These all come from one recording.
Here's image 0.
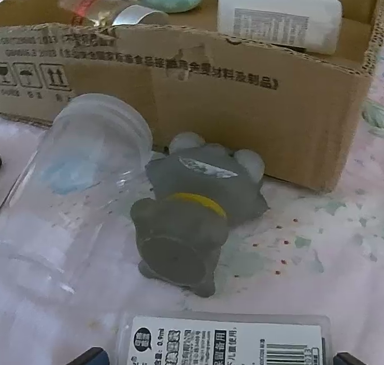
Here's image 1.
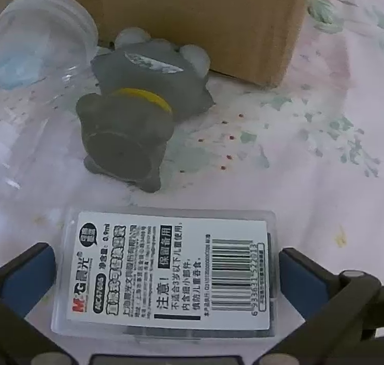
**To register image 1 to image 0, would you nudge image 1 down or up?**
Down

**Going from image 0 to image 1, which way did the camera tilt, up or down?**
Down

